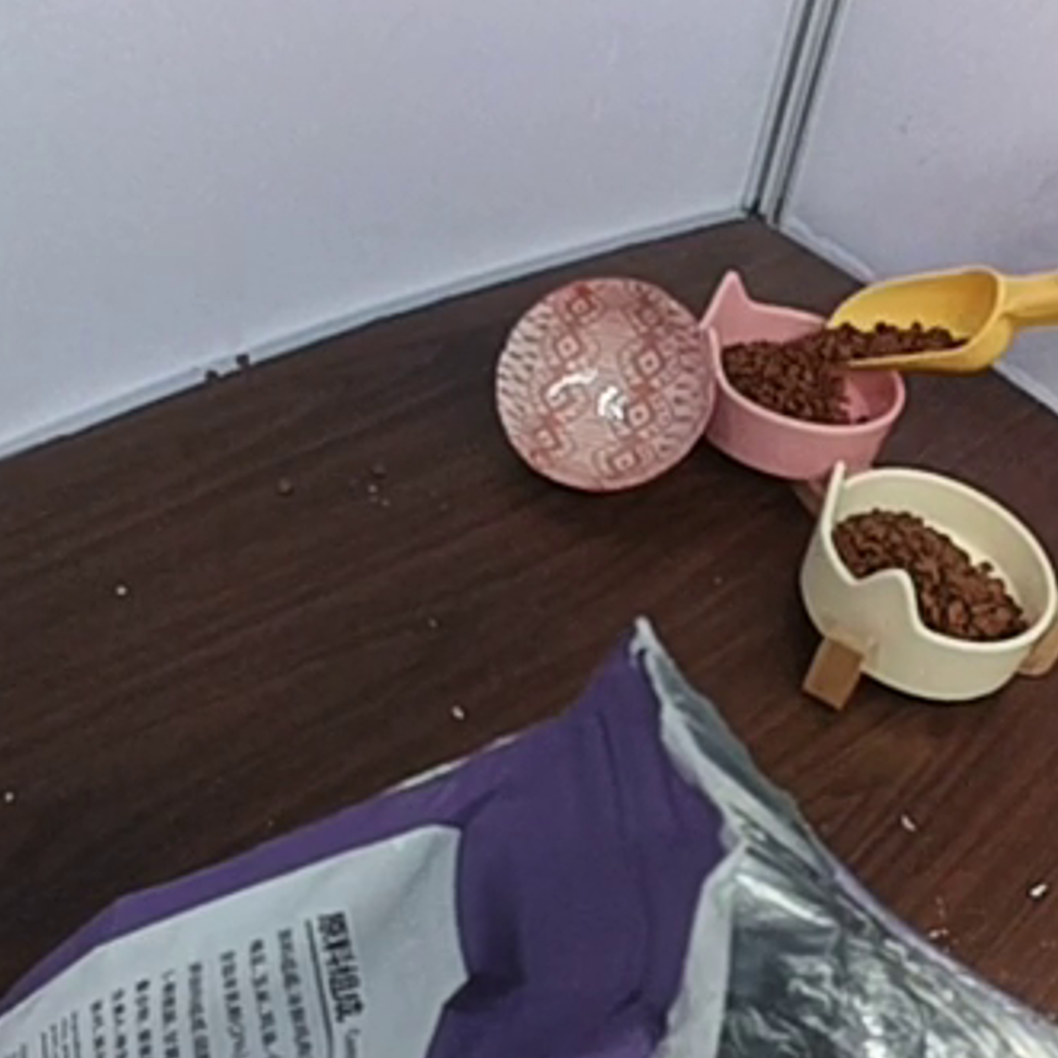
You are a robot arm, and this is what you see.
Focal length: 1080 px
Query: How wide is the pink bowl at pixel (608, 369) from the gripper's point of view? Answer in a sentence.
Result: The real width of the pink bowl at pixel (608, 369) is roughly 11.6 centimetres.
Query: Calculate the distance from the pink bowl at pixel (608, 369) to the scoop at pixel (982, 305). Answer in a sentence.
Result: As the crow flies, the pink bowl at pixel (608, 369) to the scoop at pixel (982, 305) is 21.0 centimetres.
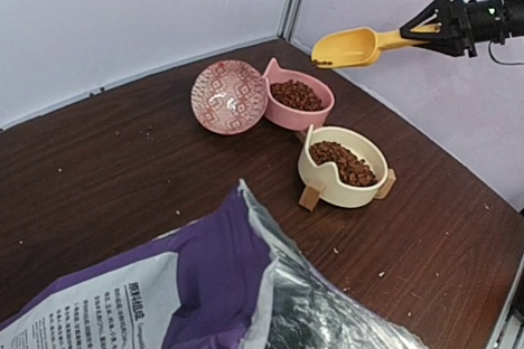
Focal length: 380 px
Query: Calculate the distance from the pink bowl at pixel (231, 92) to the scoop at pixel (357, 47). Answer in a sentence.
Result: As the crow flies, the pink bowl at pixel (231, 92) to the scoop at pixel (357, 47) is 21.0 centimetres.
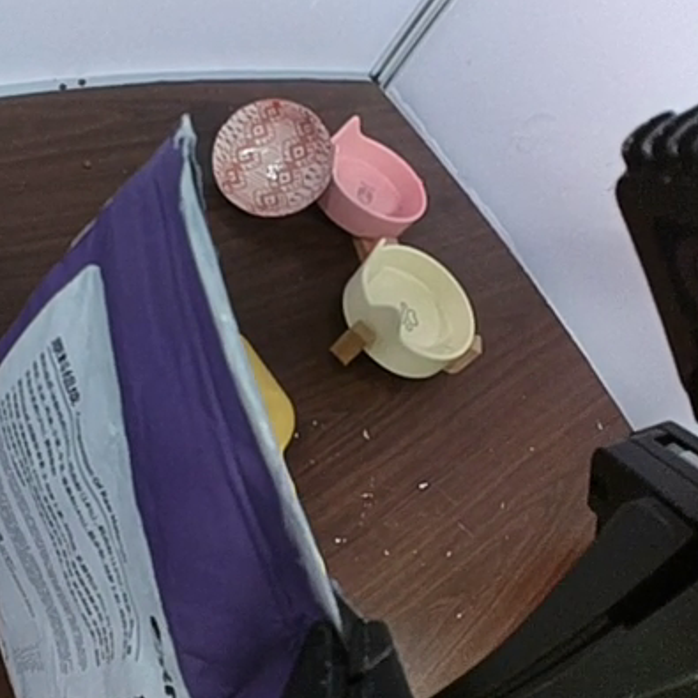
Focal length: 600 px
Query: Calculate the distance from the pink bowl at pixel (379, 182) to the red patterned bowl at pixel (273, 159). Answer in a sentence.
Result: As the crow flies, the pink bowl at pixel (379, 182) to the red patterned bowl at pixel (273, 159) is 13.6 centimetres.
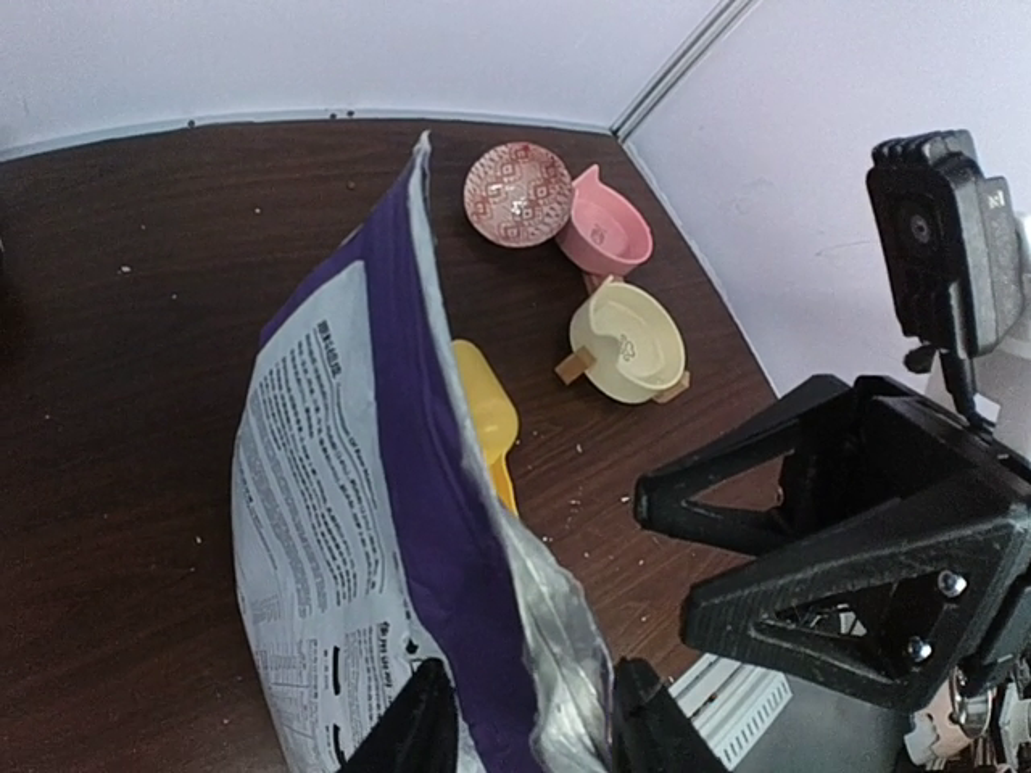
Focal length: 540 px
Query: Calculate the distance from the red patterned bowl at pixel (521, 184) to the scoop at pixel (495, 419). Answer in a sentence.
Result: As the crow flies, the red patterned bowl at pixel (521, 184) to the scoop at pixel (495, 419) is 29.4 centimetres.
